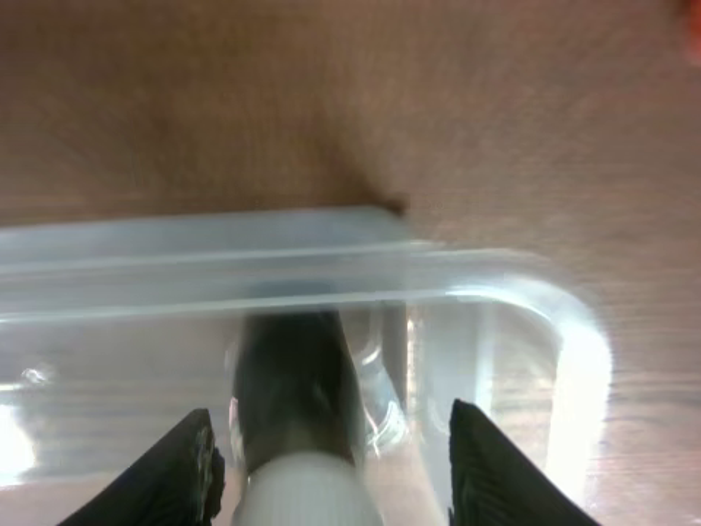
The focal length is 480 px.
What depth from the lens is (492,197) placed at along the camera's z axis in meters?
0.180

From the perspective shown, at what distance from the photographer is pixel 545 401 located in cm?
21.1

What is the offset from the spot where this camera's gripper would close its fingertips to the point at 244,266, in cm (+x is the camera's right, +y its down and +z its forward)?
(-3.2, -3.3, 8.2)

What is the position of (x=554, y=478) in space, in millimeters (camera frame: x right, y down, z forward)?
(94, 100, 226)

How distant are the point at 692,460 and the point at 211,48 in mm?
272

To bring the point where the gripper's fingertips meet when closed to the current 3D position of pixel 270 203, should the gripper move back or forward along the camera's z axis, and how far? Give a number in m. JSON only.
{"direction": "forward", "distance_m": 0.077}

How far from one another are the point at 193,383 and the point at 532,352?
0.141 meters

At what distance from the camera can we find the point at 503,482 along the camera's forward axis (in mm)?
65

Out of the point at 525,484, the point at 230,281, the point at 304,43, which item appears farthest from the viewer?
the point at 230,281

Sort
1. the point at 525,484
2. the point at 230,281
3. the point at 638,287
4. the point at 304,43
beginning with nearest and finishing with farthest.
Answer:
the point at 525,484 < the point at 304,43 < the point at 230,281 < the point at 638,287

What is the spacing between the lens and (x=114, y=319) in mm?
179

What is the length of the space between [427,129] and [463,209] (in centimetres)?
3.3

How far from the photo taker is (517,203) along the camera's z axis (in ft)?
0.597

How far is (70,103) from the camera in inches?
6.02

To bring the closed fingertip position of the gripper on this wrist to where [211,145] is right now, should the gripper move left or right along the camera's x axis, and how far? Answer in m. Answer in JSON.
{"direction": "left", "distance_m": 0.041}

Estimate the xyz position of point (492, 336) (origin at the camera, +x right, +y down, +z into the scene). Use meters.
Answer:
(0.057, 0.030, 0.197)

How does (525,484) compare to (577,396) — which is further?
(577,396)

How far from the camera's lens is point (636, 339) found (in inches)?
8.13

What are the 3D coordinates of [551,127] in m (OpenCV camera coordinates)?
(0.071, -0.048, 0.174)

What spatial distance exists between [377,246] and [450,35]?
2.99 inches

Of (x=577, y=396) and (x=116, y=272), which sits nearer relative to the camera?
(x=116, y=272)

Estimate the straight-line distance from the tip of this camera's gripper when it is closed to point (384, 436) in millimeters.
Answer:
122

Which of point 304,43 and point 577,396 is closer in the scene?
point 304,43

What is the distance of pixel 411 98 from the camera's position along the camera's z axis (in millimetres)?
166

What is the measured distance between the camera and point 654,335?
0.678ft

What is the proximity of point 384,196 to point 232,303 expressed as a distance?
0.231 feet

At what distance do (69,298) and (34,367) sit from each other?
0.035 metres
